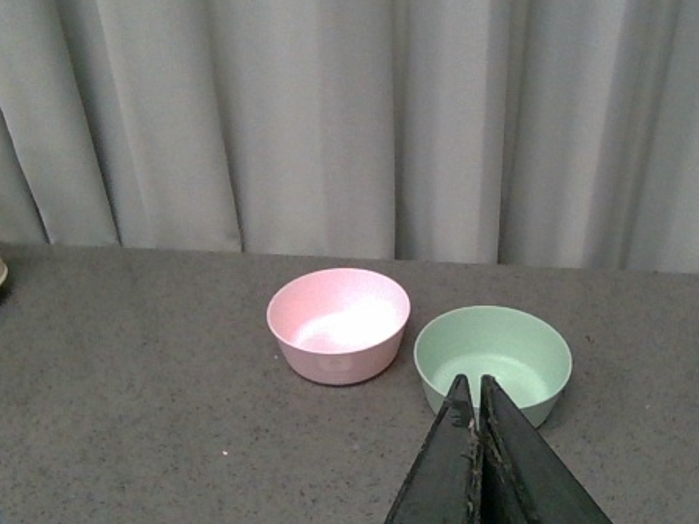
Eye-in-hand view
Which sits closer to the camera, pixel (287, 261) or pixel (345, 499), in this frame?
Pixel (345, 499).
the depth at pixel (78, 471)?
45.4 centimetres.
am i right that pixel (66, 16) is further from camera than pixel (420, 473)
Yes.
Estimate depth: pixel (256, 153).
65.9 centimetres.
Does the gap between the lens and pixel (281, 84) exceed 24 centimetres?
Yes.
